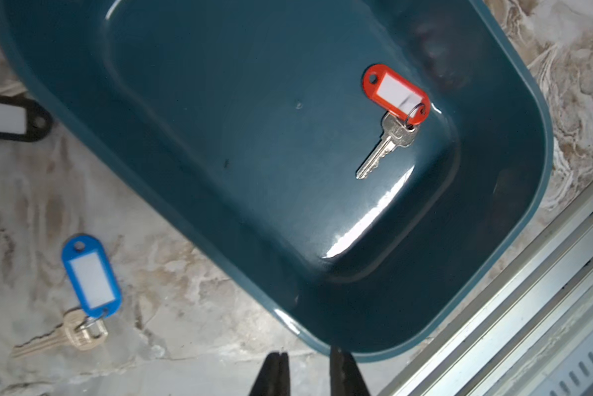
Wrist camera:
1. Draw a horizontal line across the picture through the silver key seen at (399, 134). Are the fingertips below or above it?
below
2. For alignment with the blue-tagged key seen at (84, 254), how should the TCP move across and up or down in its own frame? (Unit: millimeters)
left: 132 millimeters / down: 36 millimeters
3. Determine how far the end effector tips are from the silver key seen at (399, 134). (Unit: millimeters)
about 156 millimeters
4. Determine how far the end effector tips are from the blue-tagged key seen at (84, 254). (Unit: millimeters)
about 165 millimeters
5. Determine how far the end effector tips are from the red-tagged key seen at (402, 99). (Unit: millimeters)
about 163 millimeters
